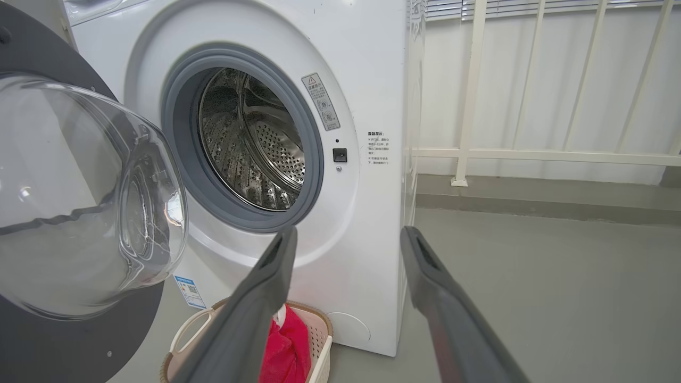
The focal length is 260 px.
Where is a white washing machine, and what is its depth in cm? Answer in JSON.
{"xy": [273, 83], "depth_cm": 38.4}
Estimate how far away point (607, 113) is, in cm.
101.0
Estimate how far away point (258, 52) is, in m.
0.376
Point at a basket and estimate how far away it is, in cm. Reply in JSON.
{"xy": [320, 330], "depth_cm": 53.5}
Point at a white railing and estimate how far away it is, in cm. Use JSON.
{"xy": [464, 152], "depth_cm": 118.3}
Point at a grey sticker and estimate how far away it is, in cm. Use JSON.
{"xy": [310, 80], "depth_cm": 36.9}
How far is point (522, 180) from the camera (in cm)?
122.9
